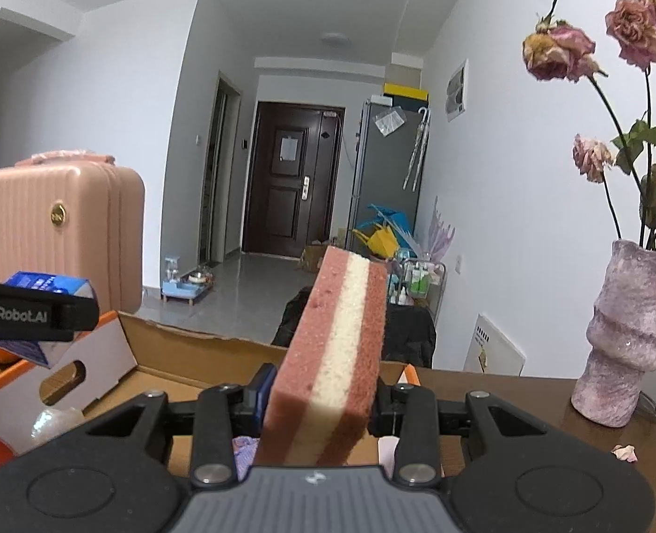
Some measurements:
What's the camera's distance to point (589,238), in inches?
27.7 in

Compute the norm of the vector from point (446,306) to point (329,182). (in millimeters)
3135 mm

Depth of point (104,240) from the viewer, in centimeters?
35.2 cm

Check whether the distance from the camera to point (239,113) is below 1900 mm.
no

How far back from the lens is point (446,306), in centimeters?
179.4 cm

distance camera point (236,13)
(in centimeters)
272.1 cm

